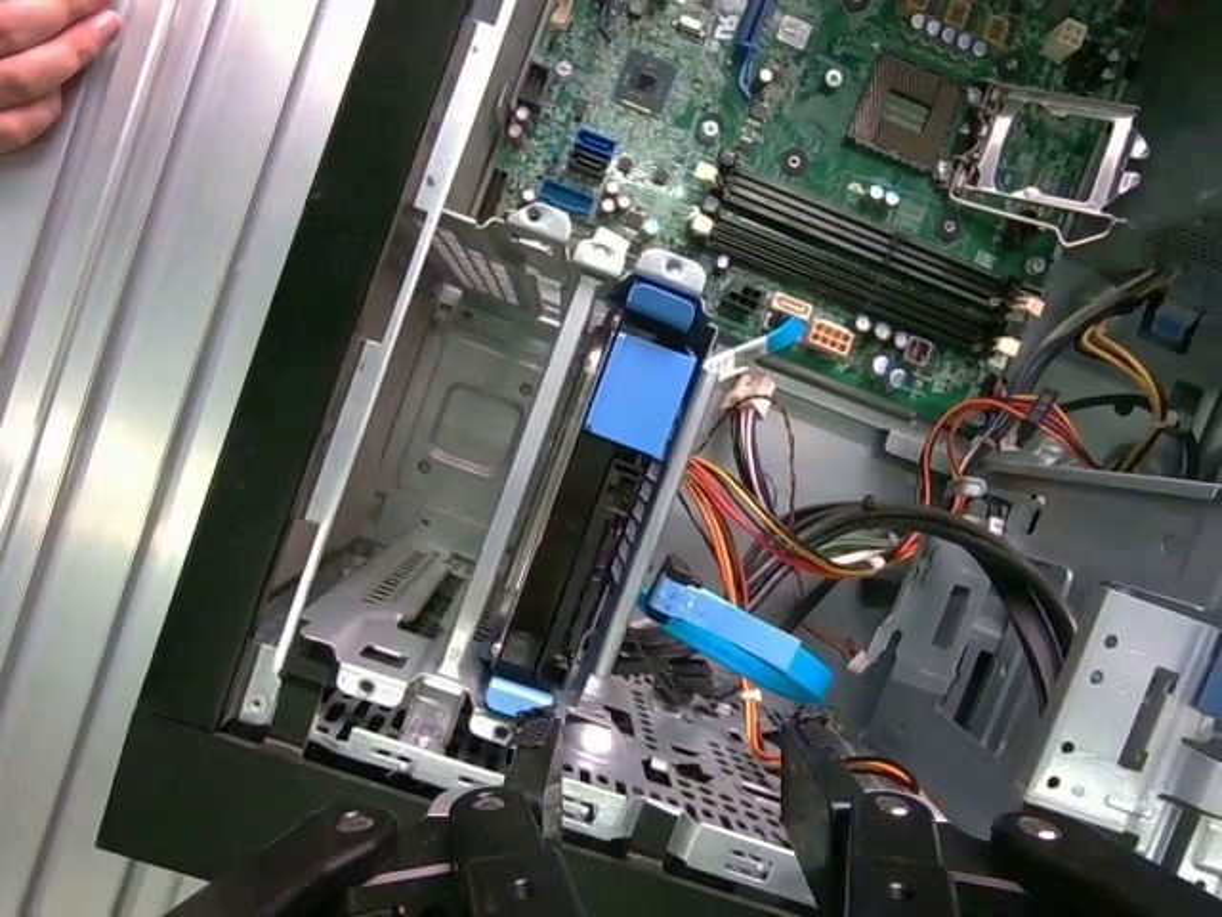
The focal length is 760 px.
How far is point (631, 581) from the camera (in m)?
0.201
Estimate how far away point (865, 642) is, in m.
0.364
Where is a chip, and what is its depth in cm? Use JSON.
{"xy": [909, 104], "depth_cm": 33.1}
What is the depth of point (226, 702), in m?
0.174
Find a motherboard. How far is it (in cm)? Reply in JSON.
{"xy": [783, 142], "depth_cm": 33.0}
